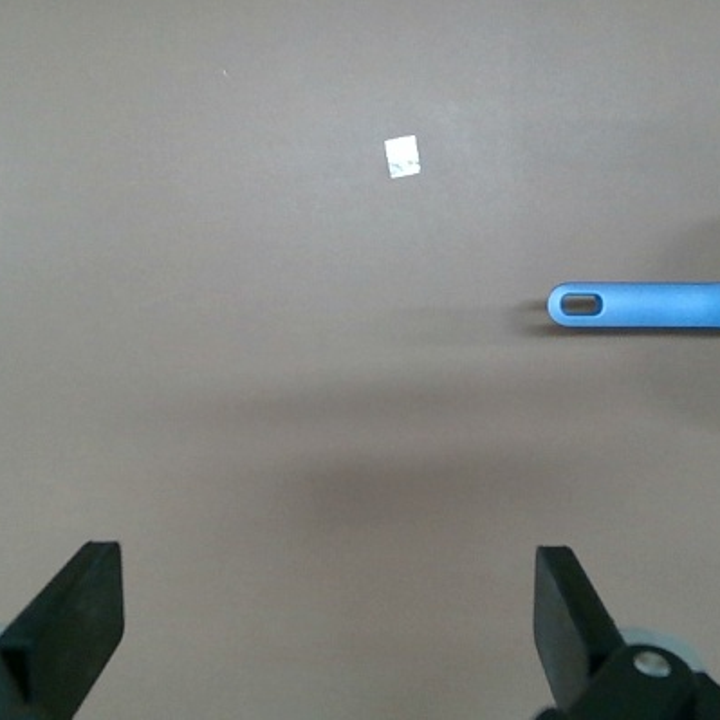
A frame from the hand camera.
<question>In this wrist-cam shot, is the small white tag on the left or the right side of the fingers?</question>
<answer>right</answer>
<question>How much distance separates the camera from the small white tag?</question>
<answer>approx. 56.3 centimetres</answer>
